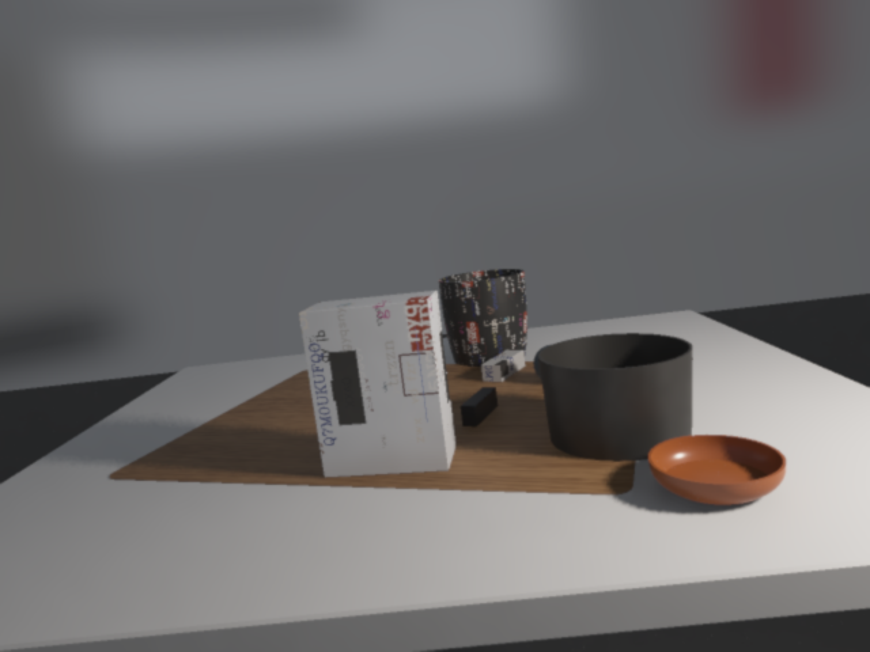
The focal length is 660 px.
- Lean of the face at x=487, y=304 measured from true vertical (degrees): 1 deg
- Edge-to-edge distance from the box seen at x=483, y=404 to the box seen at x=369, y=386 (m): 0.051 metres
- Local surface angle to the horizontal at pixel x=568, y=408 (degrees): 87 deg
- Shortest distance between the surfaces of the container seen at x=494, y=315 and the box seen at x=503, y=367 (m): 0.009 metres
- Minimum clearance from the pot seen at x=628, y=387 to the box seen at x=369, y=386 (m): 0.079 metres
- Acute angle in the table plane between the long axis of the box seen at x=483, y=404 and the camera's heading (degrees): 26 deg
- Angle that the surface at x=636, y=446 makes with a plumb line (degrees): 3 deg
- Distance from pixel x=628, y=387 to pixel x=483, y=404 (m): 0.180 metres
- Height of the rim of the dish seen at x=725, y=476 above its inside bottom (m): 0.016 metres
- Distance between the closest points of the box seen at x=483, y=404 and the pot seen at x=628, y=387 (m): 0.073 metres
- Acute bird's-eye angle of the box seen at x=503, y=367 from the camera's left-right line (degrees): 60 deg
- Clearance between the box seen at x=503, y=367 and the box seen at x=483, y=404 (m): 0.087 metres
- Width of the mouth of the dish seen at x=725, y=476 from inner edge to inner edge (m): 0.082 metres
